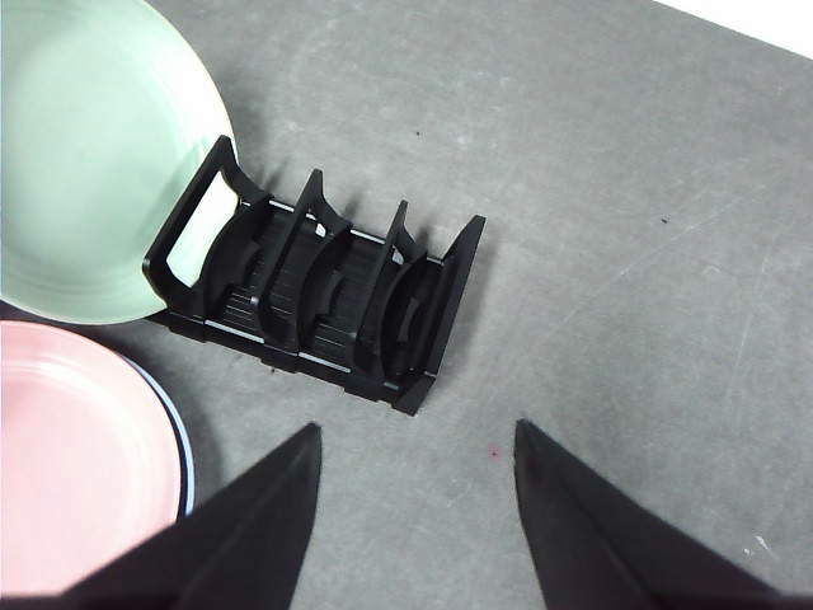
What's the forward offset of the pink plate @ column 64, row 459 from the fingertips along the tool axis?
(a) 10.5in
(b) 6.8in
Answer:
b
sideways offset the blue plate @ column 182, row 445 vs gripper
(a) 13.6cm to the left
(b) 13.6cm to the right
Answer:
a
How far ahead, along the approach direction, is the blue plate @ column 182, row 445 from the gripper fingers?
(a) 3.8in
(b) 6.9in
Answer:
b
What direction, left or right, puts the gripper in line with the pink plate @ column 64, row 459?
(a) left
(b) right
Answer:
a
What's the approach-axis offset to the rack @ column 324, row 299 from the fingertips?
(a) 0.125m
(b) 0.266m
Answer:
b
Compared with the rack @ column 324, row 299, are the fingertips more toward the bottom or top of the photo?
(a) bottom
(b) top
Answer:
a
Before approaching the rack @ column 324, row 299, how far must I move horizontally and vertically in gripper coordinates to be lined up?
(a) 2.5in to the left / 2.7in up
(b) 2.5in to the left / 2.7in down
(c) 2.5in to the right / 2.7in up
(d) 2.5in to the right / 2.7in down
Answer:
b
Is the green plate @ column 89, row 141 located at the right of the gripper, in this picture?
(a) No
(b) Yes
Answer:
a
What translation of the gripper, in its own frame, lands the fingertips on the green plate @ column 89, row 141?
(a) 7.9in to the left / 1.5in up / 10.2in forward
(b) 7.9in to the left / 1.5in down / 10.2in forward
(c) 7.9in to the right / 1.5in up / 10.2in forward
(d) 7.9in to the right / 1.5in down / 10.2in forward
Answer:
a
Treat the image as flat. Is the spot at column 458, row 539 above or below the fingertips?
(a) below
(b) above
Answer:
a
